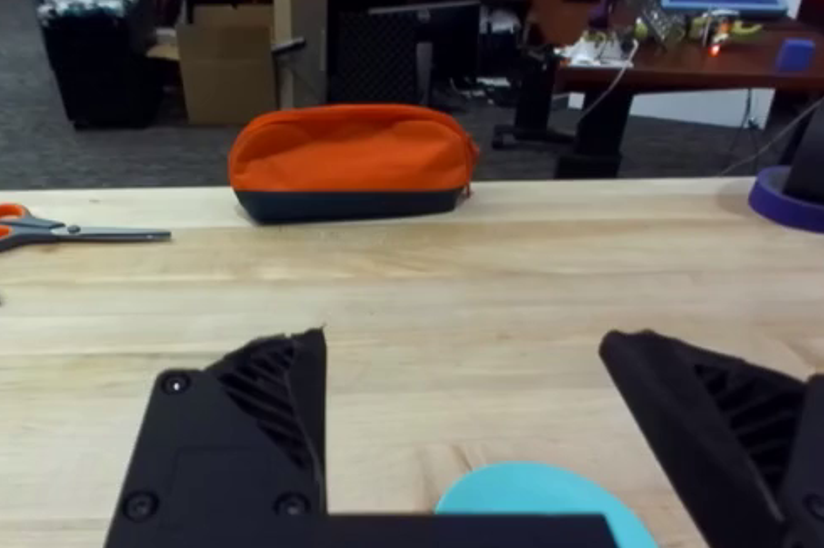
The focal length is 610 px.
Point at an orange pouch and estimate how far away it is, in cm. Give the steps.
Pixel: (353, 158)
Endpoints: (227, 168), (477, 154)
Apparent span = √((477 − 227)² + (168 − 154)²) = 250 px
Real span ≈ 24.4 cm
Distance = focal length × real span ÷ apparent span = 610 × 24.4 ÷ 250 = 59.5 cm
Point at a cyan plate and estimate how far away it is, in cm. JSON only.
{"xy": [544, 490], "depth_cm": 33.7}
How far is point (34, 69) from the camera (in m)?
4.07
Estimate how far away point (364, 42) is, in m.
2.66
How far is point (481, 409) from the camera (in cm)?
39.5
